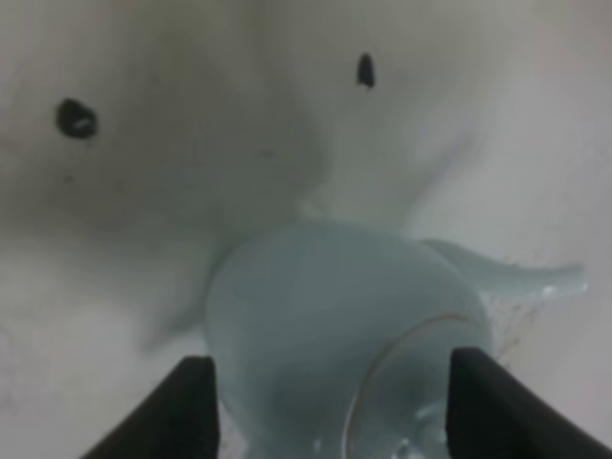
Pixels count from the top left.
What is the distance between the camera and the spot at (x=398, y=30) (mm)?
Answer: 195 millimetres
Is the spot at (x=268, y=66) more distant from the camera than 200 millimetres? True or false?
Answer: false
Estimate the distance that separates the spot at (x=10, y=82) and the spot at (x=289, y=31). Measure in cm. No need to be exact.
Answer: 8 centimetres
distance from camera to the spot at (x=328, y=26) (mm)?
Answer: 179 millimetres
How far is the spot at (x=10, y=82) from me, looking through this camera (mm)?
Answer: 135 millimetres
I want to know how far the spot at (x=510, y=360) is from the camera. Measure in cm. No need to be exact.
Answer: 29 centimetres
